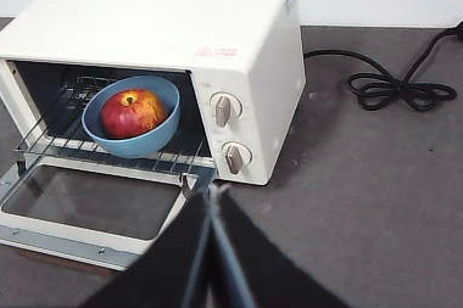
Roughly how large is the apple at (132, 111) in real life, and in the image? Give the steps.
Actual size: about 7.5 cm
Edges: (103, 126), (159, 98)
Size in the image = sqrt((159 - 103)^2 + (126 - 98)^2) = 63 px
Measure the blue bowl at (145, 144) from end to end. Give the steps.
Actual size: about 12.1 cm
Edges: (83, 116), (179, 116)
Size in the image = 179 - 83 = 96 px
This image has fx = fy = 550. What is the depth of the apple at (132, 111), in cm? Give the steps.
Depth = focal length * actual size / size in the image = 550 * 7.5 / 63 = 65.5 cm
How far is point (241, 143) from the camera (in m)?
0.63
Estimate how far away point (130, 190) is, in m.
0.74
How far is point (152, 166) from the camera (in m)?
0.71
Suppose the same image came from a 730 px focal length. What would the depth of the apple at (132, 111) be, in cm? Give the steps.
Depth = focal length * actual size / size in the image = 730 * 7.5 / 63 = 86.9 cm
